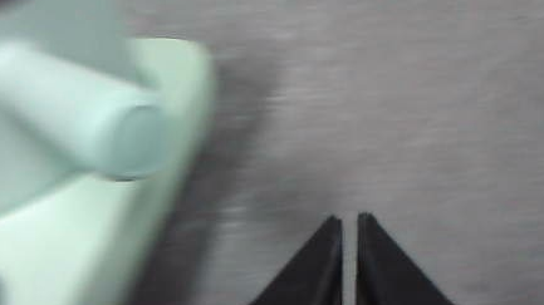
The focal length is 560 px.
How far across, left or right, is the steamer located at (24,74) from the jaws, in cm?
left by 12.0 centimetres
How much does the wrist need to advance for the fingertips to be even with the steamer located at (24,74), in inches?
3.8 inches
